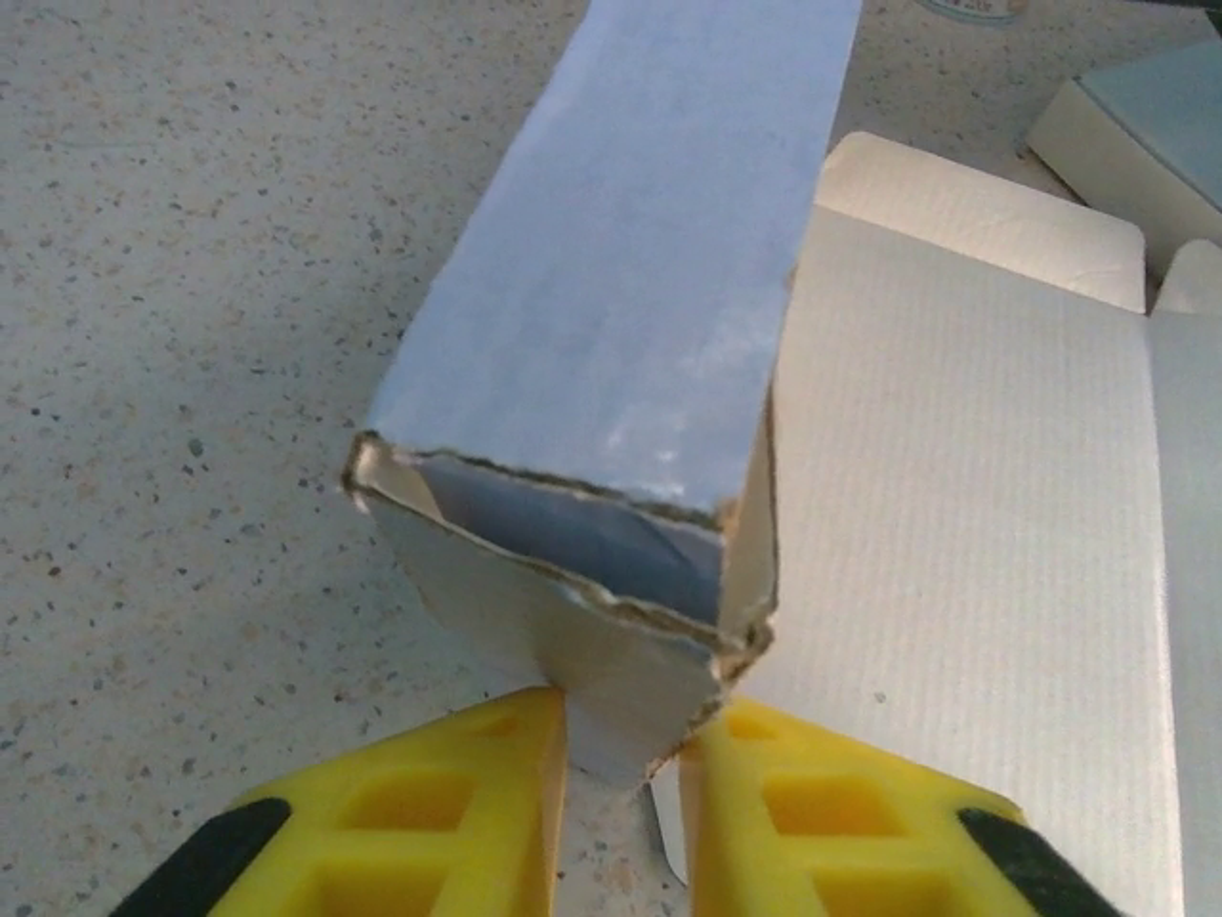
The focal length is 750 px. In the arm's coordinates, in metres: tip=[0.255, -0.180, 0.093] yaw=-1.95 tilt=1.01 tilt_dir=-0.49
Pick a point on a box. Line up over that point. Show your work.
Box: pixel (562, 463)
Spot straight below the gripper: (621, 730)
Gap right in the image ≈ -0.012 m
Gap up in the image ≈ 0.010 m
Image right, in the arm's axes = (cos(yaw), sin(yaw)) = (cos(-1.95), sin(-1.95)) = (-0.370, -0.929)
Image up, in the arm's axes = (-sin(yaw), cos(yaw)) = (0.929, -0.370)
Move = gap right * image right + gap up * image up = -0.012 * (-0.370, -0.929) + 0.010 * (0.929, -0.370) = (0.014, 0.007) m
Goal = tip + move = (0.255, -0.180) + (0.014, 0.007) = (0.269, -0.173) m
Length of the move = sqrt(0.014^2 + 0.007^2) = 0.016 m
Lined up before the move (within 0.02 m)? 0.016 < 0.02, so yes
